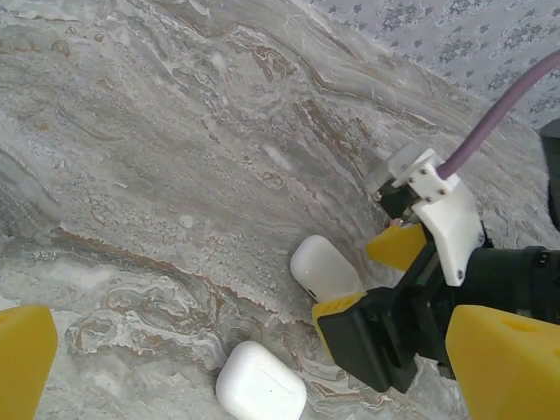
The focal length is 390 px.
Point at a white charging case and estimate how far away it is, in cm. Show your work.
Position in the image: (321, 269)
Opposite edges: (306, 289), (342, 256)
Size in pixels = sqrt((342 - 306)^2 + (289 - 256)^2) = 49 px
Actual size: about 4.1 cm
Distance from the camera = focal length * actual size / size in pixels = 390 * 4.1 / 49 = 32.6 cm
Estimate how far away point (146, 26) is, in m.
0.35
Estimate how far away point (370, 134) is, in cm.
44.5
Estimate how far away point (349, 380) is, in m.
0.30
